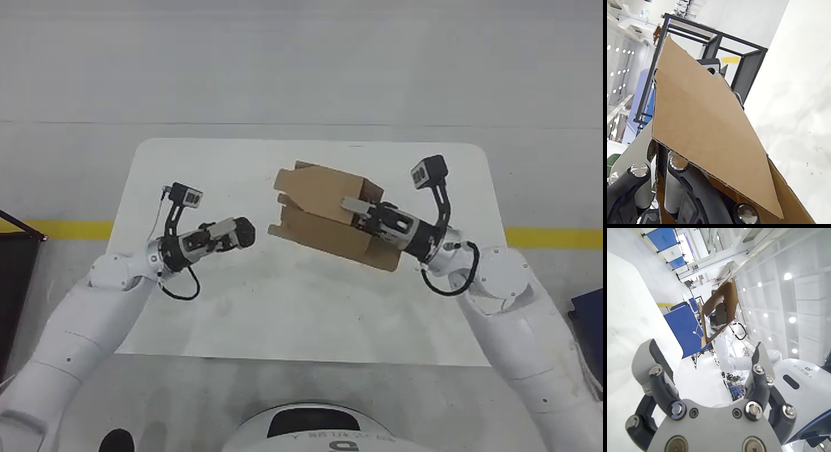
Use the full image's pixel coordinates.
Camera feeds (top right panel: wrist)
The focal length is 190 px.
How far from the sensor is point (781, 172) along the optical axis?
1.520 feet

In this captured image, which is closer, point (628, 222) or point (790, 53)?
point (628, 222)

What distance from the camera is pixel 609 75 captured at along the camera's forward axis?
212.85 inches

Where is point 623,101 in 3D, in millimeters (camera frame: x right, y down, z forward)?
(-3146, -318, 5584)

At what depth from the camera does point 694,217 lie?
2.99 inches

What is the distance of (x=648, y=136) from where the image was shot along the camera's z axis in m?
0.10

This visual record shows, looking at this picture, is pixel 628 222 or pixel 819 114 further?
pixel 819 114

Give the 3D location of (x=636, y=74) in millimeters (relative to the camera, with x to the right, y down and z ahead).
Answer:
(-2737, -1249, 5768)

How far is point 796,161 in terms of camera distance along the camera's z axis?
0.44 metres

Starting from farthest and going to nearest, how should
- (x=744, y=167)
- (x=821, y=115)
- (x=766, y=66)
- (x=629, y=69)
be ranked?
1. (x=629, y=69)
2. (x=766, y=66)
3. (x=821, y=115)
4. (x=744, y=167)

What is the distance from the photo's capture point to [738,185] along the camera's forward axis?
8.9 cm

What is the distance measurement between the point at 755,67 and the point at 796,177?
3.062 ft

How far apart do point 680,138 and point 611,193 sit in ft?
0.12

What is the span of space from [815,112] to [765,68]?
0.26 metres

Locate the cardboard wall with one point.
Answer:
(707,133)

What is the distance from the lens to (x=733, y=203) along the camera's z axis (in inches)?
3.29

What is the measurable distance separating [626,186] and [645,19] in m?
6.03

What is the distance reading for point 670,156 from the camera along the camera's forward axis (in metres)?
0.09
